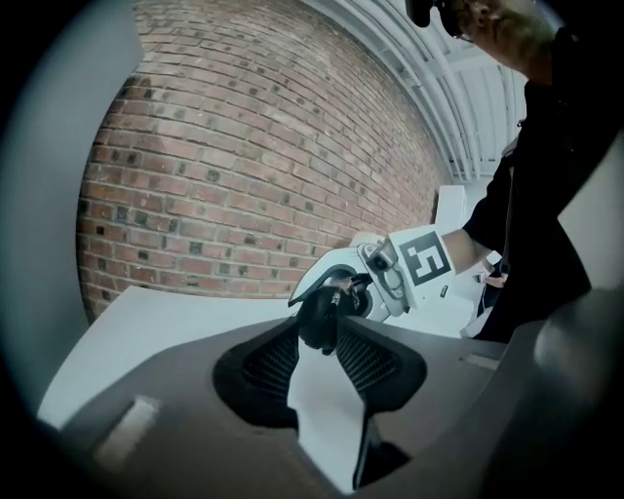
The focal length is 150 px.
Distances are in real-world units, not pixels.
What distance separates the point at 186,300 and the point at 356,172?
35.01 inches

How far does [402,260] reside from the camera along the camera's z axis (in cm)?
15.2

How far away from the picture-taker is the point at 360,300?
0.595ft

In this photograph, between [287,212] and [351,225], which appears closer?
[287,212]

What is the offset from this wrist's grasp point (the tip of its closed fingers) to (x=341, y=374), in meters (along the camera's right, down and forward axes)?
(0.059, 0.267, 0.178)

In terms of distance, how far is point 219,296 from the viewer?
1.533 ft

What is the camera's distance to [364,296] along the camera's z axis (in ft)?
0.583

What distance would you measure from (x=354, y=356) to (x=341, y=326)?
2.4cm

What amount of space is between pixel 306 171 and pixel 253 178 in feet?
0.699

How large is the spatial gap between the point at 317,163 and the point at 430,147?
153.7 cm

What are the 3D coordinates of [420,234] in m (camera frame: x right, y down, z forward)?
(0.126, -0.012, 0.152)

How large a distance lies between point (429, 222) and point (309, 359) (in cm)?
171.8

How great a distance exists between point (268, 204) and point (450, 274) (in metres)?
0.522

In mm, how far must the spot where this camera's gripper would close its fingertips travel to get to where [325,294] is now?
35

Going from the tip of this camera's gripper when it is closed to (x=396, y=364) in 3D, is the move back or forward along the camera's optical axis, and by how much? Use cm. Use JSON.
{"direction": "back", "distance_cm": 5.6}

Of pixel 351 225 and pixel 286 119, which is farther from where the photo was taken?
pixel 351 225

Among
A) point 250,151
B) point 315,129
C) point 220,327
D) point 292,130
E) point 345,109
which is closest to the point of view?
point 220,327

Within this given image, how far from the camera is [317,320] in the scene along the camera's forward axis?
13.2 cm

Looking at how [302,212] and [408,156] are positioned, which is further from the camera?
[408,156]

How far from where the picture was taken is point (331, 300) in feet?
0.465

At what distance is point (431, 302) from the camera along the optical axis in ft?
0.428

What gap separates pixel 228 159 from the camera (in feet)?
1.306

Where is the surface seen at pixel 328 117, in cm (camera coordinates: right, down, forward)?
(6.1, -57.5, 54.0)

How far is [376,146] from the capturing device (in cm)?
73.0

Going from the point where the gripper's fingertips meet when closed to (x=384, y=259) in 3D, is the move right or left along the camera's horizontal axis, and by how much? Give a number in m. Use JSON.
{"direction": "right", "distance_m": 0.073}

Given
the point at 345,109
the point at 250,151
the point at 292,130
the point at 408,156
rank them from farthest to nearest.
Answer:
the point at 408,156, the point at 345,109, the point at 292,130, the point at 250,151

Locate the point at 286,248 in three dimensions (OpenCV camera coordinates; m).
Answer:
(-0.112, 0.013, 0.572)
